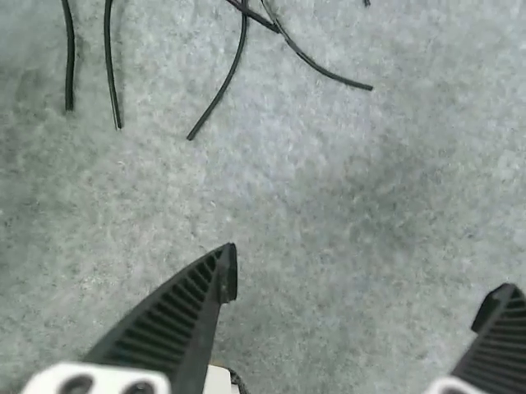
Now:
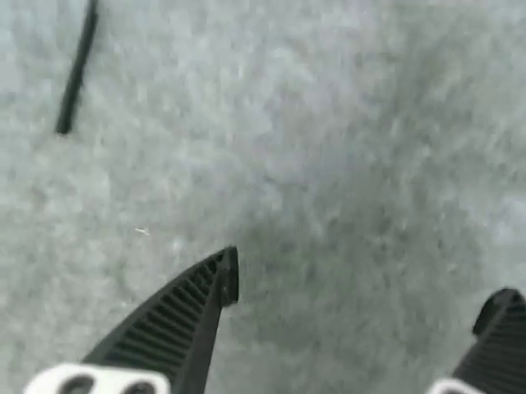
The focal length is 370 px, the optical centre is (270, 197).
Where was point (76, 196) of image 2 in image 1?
[187, 174]
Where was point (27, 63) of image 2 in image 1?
[183, 93]
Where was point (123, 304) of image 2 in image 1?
[193, 236]
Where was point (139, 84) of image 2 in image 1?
[238, 127]
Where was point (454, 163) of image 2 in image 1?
[377, 226]
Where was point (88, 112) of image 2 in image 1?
[207, 132]
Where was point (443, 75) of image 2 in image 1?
[390, 180]
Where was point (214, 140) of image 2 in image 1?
[265, 171]
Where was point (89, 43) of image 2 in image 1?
[219, 95]
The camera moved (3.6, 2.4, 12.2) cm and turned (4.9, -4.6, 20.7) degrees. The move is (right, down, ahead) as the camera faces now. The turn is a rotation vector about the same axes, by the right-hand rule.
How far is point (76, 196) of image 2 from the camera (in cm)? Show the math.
In image 1: (187, 174)
Lens distortion: small
Without the rotation = (187, 174) rotated by (-4.9, 4.6, -20.7) degrees = (220, 230)
Parallax in x = 220 - 76 = 144 px
Pixels from centre = 220 - 270 = -50 px
Depth = (focal length * move right - pixels from centre * move ahead) / parallax = (370 * 3.6 - (-50) * 12.2) / 144 = (1332 - (-610)) / 144 = 1942 / 144 = 13.5 cm
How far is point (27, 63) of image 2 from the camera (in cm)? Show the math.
In image 1: (183, 93)
Lens distortion: small
Without the rotation = (183, 93) rotated by (-4.9, 4.6, -20.7) degrees = (190, 158)
Parallax in x = 190 - 27 = 163 px
Pixels from centre = 190 - 270 = -80 px
Depth = (focal length * move right - pixels from centre * move ahead) / parallax = (370 * 3.6 - (-80) * 12.2) / 163 = (1332 - (-976)) / 163 = 2308 / 163 = 14.2 cm
